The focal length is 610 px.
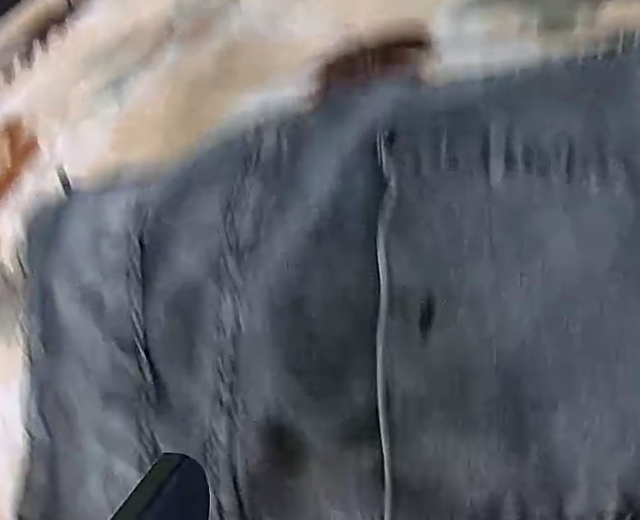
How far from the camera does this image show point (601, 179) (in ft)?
0.528

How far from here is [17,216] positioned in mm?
327

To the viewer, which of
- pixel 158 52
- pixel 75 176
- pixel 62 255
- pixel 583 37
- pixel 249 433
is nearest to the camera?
pixel 249 433

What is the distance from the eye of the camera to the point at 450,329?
0.145 metres

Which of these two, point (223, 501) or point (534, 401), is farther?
point (223, 501)

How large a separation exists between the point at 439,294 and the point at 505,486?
0.165 ft

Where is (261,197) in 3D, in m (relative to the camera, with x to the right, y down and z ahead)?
(-0.018, -0.019, 0.183)

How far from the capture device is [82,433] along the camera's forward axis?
189 mm

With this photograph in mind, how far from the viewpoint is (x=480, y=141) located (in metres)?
0.169

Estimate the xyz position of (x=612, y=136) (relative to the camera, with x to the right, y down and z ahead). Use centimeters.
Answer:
(9.0, -4.0, 17.1)

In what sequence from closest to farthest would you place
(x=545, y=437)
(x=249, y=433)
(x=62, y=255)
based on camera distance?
(x=545, y=437)
(x=249, y=433)
(x=62, y=255)

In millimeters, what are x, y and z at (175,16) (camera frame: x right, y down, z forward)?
(-108, -167, 392)

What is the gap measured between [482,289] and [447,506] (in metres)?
0.055

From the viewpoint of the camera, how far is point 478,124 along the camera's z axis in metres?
0.172

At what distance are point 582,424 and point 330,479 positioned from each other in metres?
0.064

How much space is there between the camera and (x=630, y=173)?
0.162 meters

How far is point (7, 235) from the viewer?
321mm

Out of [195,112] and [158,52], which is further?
[158,52]

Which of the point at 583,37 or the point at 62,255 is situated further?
the point at 583,37

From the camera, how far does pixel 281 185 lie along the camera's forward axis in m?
0.181

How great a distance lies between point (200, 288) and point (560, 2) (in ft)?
0.692

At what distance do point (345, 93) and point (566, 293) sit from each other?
99 millimetres

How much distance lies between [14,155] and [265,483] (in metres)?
0.320
